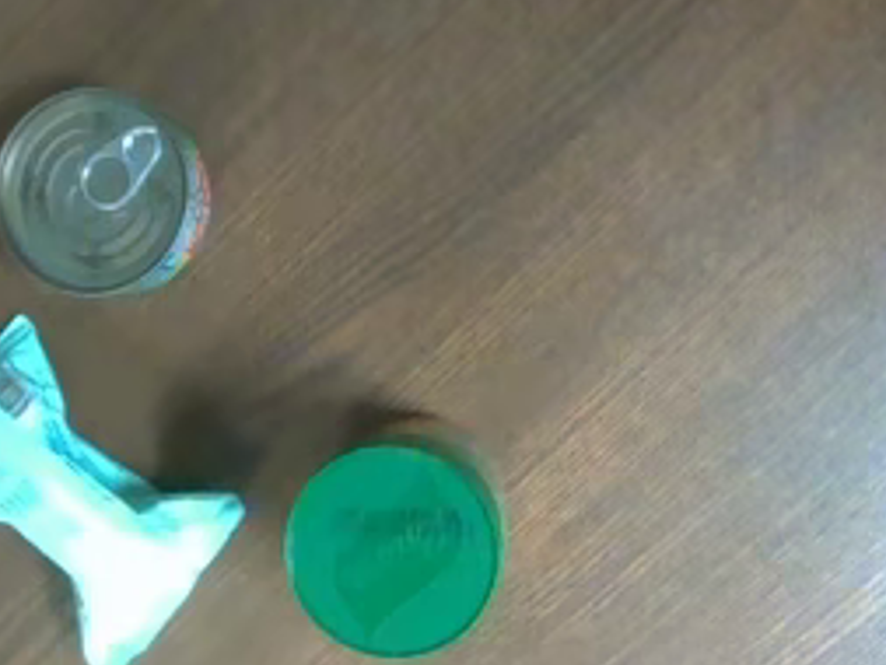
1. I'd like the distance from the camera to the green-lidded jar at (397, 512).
Approx. 13.6 in
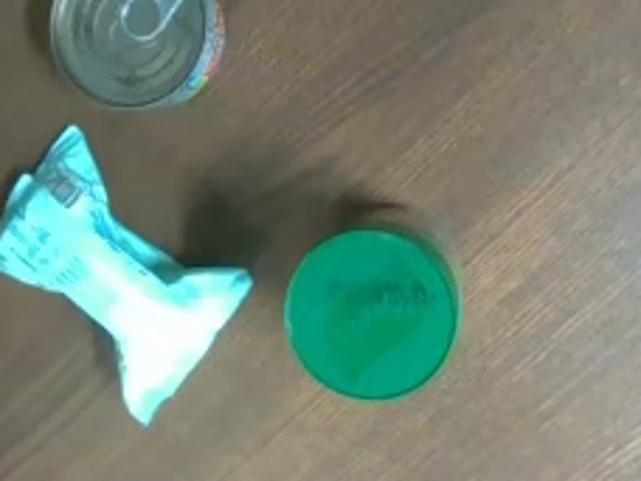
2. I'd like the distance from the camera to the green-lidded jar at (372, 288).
Approx. 13.6 in
